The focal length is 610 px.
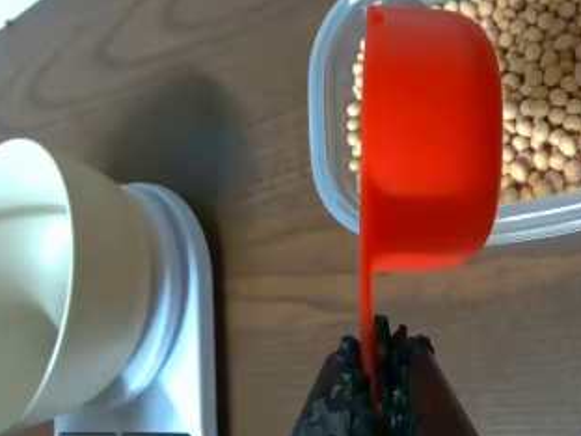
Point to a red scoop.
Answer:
(427, 136)

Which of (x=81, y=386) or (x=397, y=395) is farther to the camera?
(x=81, y=386)

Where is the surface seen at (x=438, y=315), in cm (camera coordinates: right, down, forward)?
(7.2, 4.7, 28.8)

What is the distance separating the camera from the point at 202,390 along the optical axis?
0.361m

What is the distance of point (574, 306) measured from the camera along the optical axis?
0.246 metres

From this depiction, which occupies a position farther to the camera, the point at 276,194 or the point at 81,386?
the point at 276,194

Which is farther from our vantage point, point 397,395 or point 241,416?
point 241,416

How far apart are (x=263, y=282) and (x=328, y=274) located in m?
0.049

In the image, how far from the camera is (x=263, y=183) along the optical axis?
37.8 cm

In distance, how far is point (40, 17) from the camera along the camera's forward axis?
0.613 m

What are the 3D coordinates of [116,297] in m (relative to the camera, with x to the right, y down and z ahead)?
(-0.091, 0.041, 0.336)

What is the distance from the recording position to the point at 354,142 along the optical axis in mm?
259

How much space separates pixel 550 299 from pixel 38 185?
315 millimetres

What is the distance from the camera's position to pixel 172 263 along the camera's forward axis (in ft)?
1.215

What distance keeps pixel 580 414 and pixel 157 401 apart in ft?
0.794

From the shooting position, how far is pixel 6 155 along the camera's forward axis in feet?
1.251

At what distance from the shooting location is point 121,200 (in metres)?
0.369

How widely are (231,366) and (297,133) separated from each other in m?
0.145
